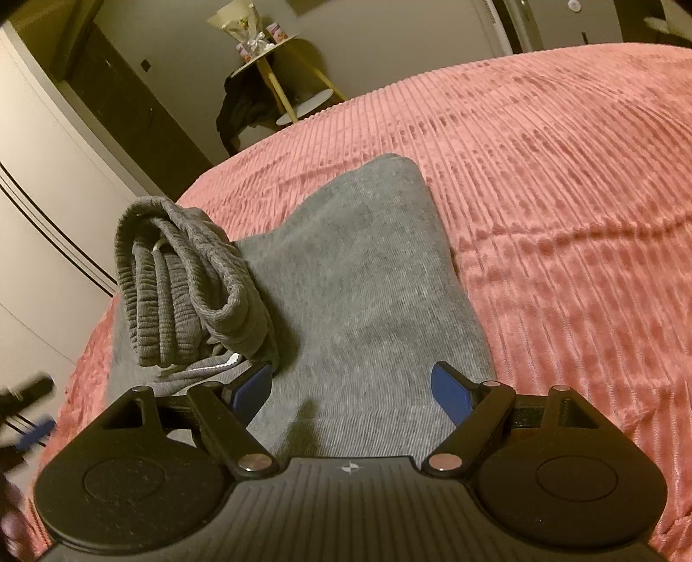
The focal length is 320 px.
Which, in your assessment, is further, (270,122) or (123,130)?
(123,130)

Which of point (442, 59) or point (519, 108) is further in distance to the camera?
point (442, 59)

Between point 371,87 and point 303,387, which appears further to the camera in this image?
point 371,87

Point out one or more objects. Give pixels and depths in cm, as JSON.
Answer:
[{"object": "pink bedspread", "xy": [562, 182], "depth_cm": 18.6}]

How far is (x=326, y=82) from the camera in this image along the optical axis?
1561 mm

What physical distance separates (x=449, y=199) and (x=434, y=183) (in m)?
0.031

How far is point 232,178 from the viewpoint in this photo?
569 millimetres

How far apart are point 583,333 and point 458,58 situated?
5.880ft

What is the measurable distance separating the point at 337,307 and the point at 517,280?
4.07 inches

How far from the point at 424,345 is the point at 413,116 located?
32.7cm

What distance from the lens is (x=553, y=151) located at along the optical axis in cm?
20.7

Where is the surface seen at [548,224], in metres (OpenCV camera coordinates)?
(0.126, -0.045, 0.176)

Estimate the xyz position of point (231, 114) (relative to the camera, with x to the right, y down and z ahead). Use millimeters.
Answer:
(-715, -1076, 1624)

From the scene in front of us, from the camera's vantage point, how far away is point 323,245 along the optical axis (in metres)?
0.198

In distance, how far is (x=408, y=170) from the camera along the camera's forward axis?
0.715 feet

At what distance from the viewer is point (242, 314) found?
15.6 centimetres

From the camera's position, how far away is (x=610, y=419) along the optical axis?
105 millimetres

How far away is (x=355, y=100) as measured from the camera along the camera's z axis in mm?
511
